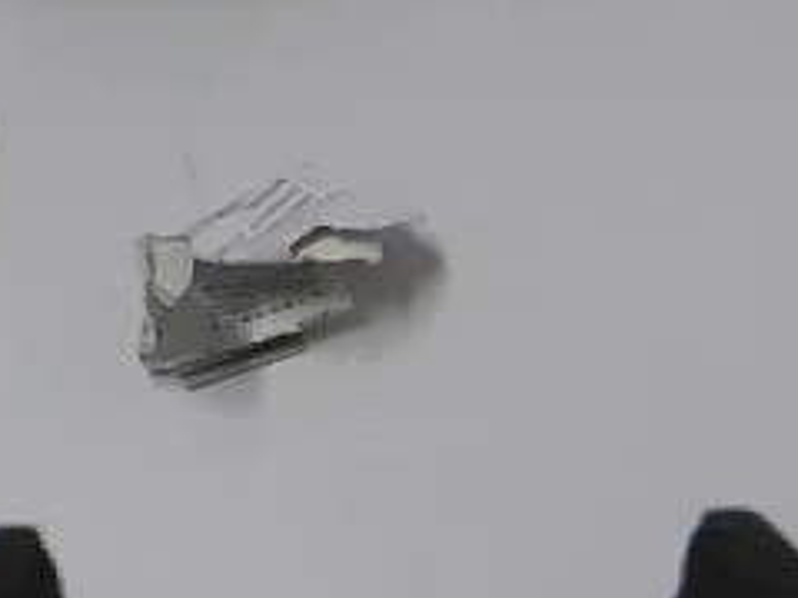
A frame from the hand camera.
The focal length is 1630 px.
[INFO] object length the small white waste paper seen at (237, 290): 7 cm
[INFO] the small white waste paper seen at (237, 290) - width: 4 cm
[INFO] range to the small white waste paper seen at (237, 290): 41 cm
